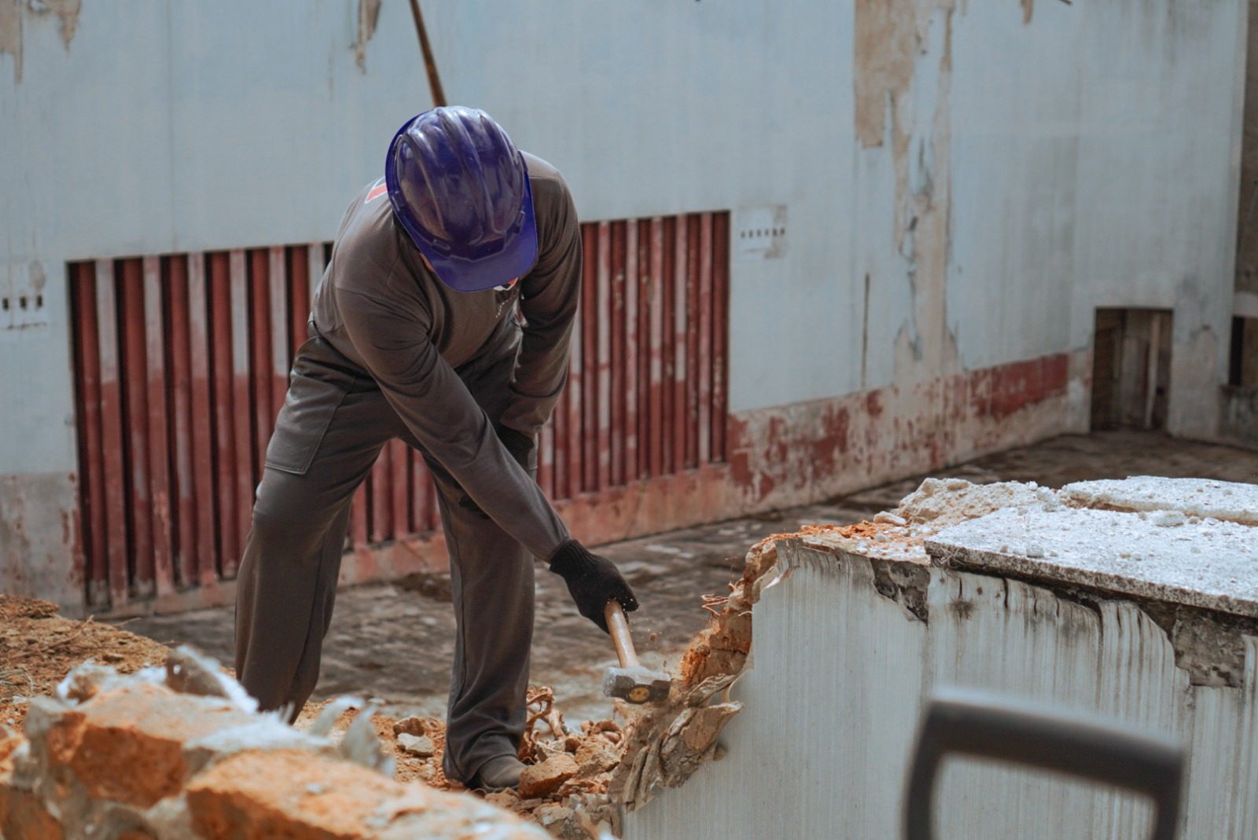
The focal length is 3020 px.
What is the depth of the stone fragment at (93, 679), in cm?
435.2
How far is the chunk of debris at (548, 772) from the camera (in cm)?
774.2
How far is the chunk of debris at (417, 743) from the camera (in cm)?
874.2
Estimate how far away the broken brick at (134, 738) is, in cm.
404.7
